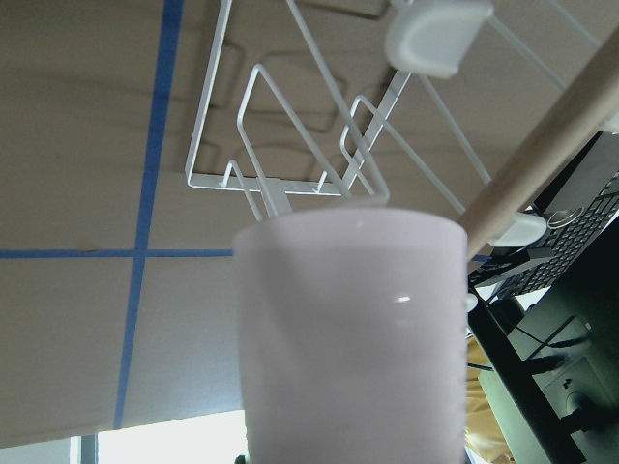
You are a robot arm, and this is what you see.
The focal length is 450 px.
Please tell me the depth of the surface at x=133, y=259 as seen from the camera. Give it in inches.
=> I'd estimate 15.0 inches.
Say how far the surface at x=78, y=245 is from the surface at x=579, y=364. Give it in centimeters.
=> Somewhere around 61.1 centimeters.
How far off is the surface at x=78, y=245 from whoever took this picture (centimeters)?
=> The depth is 34.9 centimeters.
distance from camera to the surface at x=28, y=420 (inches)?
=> Close to 21.4 inches.
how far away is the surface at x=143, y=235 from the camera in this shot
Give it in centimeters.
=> Maybe 36.1 centimeters.
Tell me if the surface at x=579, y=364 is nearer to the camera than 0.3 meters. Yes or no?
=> no
